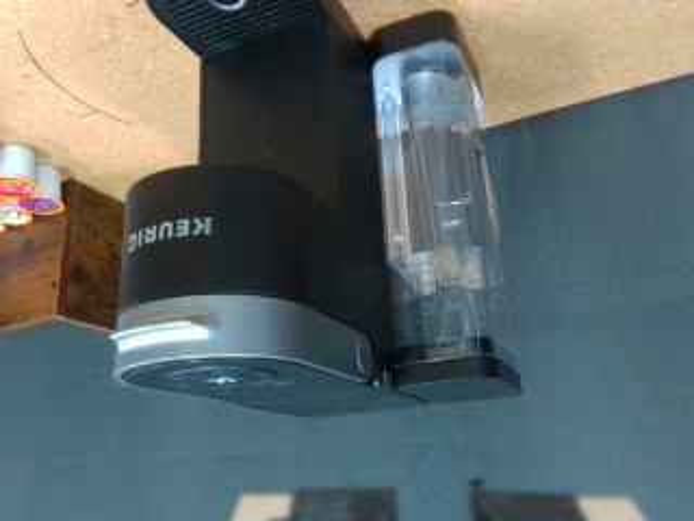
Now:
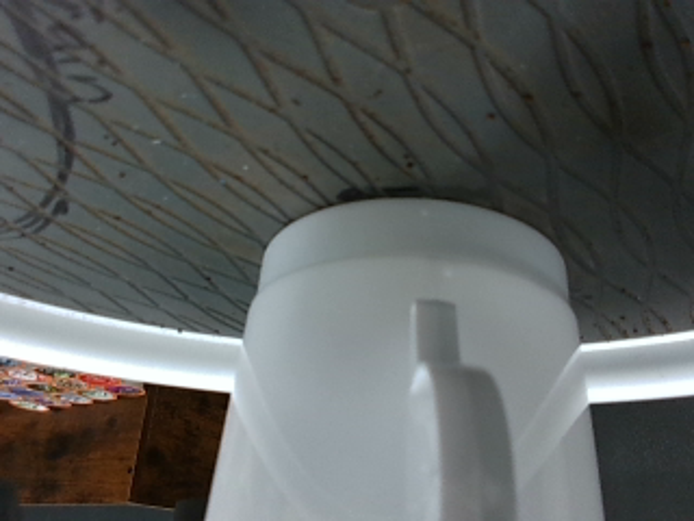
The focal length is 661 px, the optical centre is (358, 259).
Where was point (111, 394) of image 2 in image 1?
[26, 213]
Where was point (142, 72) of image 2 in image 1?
out of view
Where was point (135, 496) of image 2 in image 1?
[62, 310]
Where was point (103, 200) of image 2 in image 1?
out of view
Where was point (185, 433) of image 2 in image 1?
[110, 256]
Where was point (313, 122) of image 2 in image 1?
out of view
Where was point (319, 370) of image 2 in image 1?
out of view
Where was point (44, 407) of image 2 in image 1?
out of view
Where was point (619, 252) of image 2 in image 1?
out of view
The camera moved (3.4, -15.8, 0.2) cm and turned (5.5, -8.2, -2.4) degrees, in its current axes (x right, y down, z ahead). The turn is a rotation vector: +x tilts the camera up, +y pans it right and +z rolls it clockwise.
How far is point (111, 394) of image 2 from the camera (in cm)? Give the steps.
Match in image 1: (26, 213)
Lens distortion: small
Without the rotation = (26, 213) rotated by (-5.5, 8.2, 2.4) degrees = (139, 266)
Shift in y = 266 − 394 = -128 px
Pixels from centre = 266 − 259 = 7 px
Depth = (focal length × move down − pixels from centre × move ahead) ÷ shift = (661 × (-15.8) − 7 × 0.2) ÷ (-128) = (-10443.8 − 1.4) ÷ (-128) = -10445.2 ÷ (-128) = 81.6 cm
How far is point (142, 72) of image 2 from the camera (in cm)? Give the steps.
Match in image 1: out of view, so can't triangulate
Depth ≈ 9.2 cm
